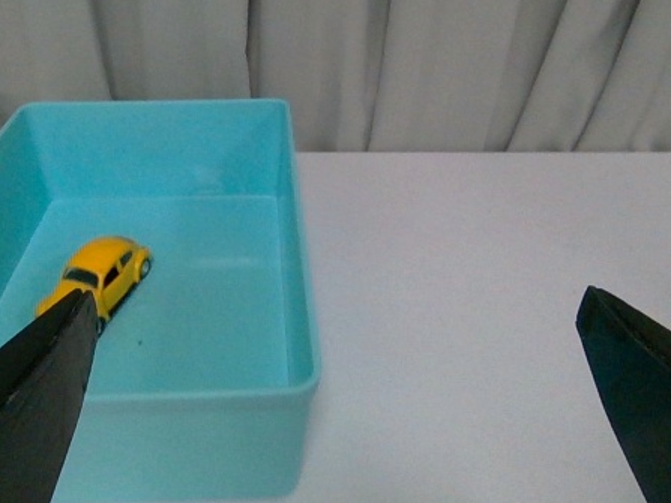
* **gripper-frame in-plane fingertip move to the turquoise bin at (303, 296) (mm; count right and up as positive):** 7, -146
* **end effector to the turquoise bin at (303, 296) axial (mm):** 161
